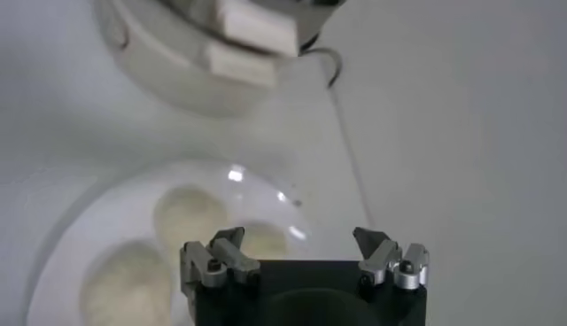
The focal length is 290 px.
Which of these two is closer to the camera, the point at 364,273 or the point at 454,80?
the point at 364,273

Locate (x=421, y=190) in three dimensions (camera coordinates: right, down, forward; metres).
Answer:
(0.222, 0.040, 0.483)

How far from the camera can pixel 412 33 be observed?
0.505 m

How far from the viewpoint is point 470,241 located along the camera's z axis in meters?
0.417

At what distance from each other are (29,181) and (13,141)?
0.048 metres

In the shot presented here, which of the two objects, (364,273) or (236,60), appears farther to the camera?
(236,60)

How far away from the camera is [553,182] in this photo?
342 mm

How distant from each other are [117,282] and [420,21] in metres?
0.570

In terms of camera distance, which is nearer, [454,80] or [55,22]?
[55,22]

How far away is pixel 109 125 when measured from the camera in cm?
35.9

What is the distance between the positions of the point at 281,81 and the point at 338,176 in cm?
21.3

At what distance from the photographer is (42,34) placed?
1.203 feet

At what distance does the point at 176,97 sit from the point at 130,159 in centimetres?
11.3

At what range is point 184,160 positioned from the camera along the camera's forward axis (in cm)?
39.0

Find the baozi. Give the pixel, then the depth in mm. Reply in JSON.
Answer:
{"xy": [188, 213], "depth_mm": 355}

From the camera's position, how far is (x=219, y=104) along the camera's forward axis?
0.434 metres

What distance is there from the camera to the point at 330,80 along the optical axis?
0.656 m

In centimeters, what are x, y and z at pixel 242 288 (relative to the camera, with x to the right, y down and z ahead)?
(-2.2, 6.0, 14.4)
